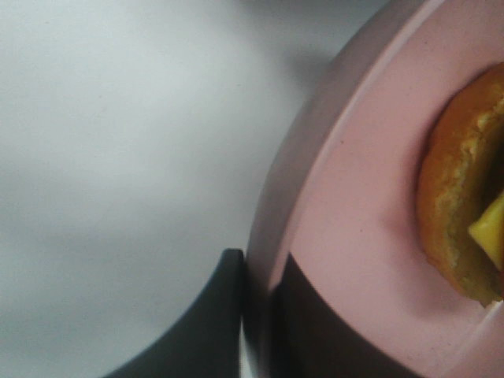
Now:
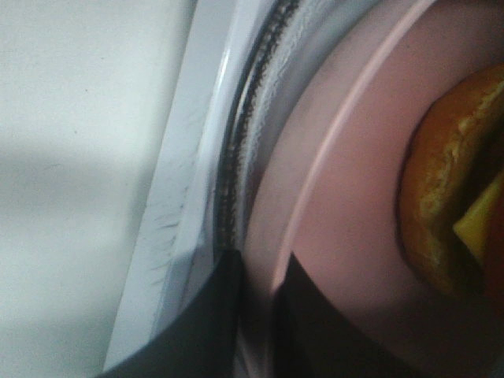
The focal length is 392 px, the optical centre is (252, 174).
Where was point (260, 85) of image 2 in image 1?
out of view
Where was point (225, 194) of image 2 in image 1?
out of view
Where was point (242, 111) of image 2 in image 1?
out of view
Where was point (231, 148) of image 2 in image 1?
out of view
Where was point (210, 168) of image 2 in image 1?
out of view
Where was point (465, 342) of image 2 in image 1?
out of view
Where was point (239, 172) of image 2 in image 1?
out of view
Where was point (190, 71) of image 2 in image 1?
out of view
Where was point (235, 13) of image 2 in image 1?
out of view
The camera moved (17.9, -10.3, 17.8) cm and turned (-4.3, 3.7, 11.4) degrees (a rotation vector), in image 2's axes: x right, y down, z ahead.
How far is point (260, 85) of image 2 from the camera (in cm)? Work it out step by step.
In image 1: out of view, so can't triangulate
Depth ≈ 12.1 cm
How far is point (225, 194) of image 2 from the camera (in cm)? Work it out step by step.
In image 1: out of view, so can't triangulate
Depth ≈ 12.5 cm
